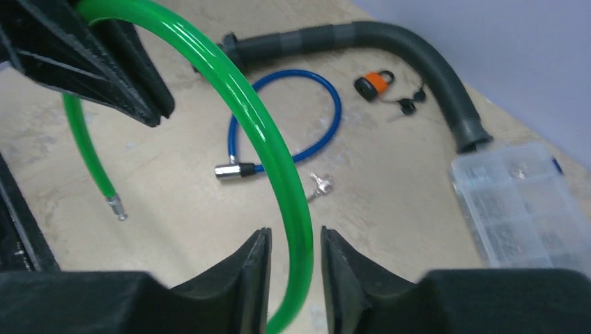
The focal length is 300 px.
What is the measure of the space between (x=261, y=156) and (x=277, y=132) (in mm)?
12

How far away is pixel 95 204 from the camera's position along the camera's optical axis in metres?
0.487

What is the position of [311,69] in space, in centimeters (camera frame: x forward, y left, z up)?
(56.7, -2.1, 18.9)

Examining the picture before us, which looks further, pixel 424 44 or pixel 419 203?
pixel 424 44

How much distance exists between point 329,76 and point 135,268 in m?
0.452

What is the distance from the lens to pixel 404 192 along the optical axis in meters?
0.466

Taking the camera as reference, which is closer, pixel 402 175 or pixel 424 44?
pixel 402 175

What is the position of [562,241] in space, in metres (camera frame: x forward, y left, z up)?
(0.389, -0.340, -0.093)

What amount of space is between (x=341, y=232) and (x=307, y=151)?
0.138 m

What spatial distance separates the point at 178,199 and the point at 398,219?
344 millimetres

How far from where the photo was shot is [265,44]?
0.540 m

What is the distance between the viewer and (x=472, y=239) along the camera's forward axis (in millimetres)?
434

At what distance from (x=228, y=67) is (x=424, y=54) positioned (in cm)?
49.4

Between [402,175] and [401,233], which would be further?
[402,175]

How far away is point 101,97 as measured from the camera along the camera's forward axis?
191 mm

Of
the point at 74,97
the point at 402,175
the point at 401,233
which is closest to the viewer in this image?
the point at 74,97

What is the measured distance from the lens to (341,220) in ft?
1.493

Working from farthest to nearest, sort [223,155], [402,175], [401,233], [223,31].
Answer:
[223,31] → [223,155] → [402,175] → [401,233]

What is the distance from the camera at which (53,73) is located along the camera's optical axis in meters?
0.183

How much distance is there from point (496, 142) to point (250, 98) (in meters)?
0.502

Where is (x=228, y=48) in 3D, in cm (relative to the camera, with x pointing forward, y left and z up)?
(52.5, 12.5, 21.3)

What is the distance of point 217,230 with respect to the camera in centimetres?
46.0

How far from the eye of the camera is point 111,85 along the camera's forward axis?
0.184 metres
